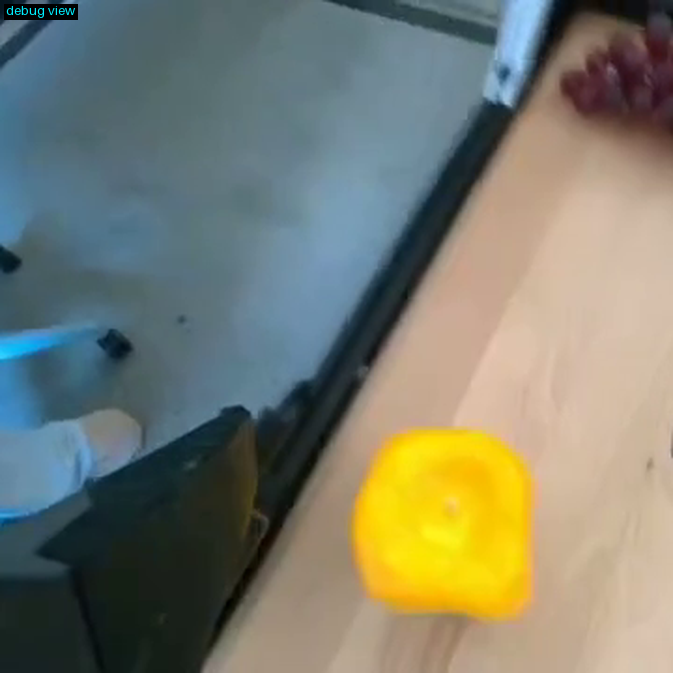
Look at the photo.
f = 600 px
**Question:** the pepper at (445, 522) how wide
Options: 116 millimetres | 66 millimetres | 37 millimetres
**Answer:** 66 millimetres

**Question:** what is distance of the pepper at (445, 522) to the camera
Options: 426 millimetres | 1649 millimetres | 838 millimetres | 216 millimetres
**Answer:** 216 millimetres

